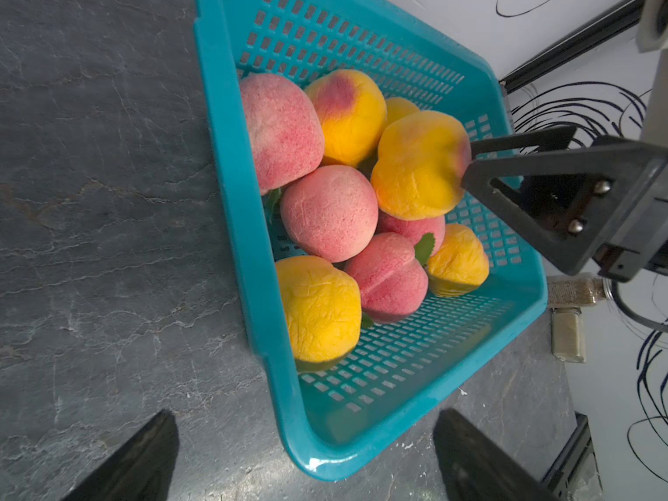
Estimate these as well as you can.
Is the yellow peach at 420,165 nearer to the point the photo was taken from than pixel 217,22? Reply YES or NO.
NO
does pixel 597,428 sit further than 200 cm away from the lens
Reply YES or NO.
NO
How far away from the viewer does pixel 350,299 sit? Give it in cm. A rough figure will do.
19 cm
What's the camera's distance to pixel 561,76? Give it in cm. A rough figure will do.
70 cm
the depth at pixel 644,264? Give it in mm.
173 mm
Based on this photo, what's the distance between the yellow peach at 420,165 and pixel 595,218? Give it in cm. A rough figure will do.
10 cm
